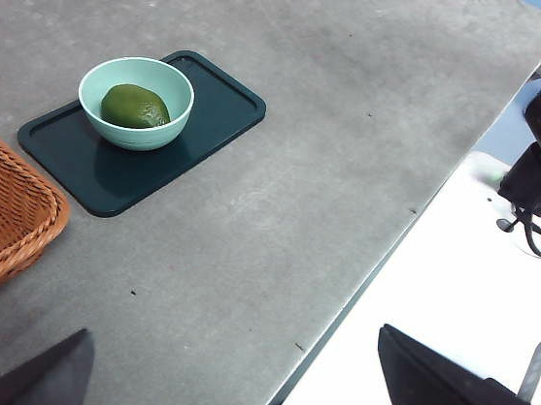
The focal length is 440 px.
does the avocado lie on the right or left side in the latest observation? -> left
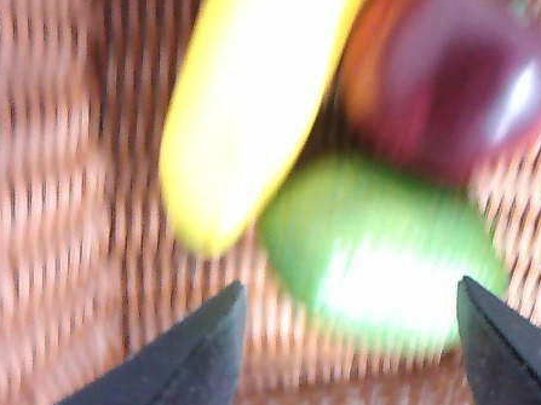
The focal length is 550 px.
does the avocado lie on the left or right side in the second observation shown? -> right
